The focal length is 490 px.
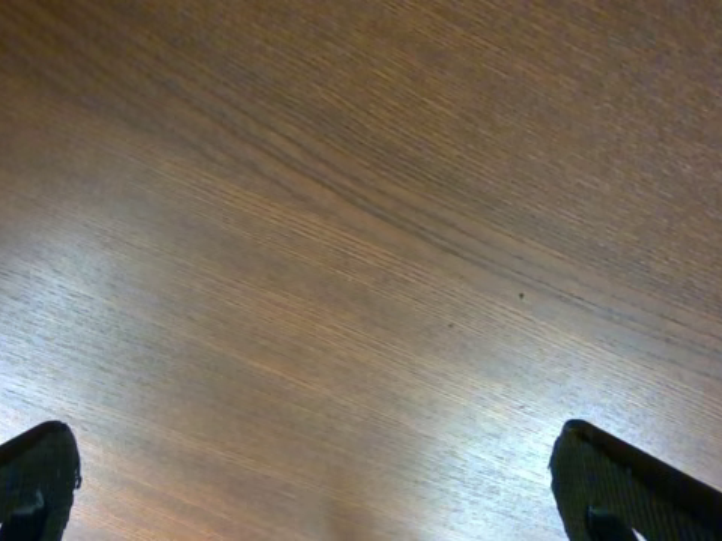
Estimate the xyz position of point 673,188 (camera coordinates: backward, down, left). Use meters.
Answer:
(-0.234, -0.038, -0.142)

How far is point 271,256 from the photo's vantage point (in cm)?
25.0

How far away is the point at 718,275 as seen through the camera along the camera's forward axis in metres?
0.250

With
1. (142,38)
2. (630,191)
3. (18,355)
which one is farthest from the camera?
(18,355)

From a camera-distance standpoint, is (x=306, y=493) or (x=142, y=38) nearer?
(x=142, y=38)

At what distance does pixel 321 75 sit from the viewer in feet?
0.713

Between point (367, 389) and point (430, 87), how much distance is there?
0.535ft

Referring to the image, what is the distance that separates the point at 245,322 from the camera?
0.265 meters

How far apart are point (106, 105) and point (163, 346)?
0.434 feet

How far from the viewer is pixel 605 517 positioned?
0.084m

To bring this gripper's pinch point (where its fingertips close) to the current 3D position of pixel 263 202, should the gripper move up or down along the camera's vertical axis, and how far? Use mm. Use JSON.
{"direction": "up", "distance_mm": 68}

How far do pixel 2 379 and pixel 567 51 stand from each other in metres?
0.357

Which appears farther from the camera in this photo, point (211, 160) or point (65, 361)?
point (65, 361)

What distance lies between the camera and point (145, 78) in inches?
8.59

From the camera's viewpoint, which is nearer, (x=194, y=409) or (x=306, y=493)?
(x=194, y=409)

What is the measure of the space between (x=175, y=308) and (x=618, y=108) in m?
0.237

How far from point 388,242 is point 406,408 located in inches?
3.99

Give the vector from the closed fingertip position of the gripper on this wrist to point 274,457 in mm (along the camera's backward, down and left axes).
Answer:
(-206, 83, 45)

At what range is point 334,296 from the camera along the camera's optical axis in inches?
10.17

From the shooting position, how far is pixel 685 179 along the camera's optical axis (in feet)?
0.764

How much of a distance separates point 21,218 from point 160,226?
7.7 centimetres

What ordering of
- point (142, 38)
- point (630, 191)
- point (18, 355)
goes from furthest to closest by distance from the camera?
point (18, 355) > point (630, 191) > point (142, 38)

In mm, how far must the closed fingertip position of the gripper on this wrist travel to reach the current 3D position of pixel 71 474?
48

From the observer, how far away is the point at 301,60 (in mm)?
215

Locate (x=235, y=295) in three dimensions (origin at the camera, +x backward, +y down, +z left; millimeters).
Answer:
(-259, 13, 68)

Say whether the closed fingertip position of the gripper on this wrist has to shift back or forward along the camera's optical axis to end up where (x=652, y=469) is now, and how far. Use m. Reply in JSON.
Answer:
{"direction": "back", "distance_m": 0.020}

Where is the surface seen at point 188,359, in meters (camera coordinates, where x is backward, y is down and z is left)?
(-0.275, 0.052, 0.100)
